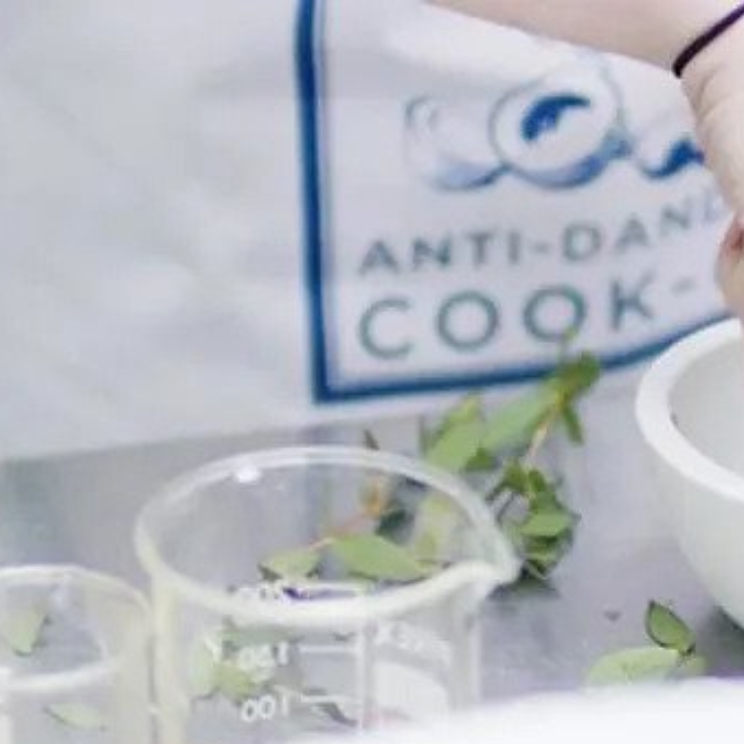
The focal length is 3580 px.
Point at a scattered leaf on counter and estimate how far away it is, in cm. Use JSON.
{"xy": [635, 666], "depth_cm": 76.9}
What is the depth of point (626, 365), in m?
0.921
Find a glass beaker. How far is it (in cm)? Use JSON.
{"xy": [312, 598], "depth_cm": 74.7}
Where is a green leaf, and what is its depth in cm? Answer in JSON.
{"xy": [378, 558], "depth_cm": 74.8}
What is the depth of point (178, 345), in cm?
92.8
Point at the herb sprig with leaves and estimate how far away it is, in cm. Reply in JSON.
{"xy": [519, 459], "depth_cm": 85.0}
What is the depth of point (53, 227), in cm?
91.5
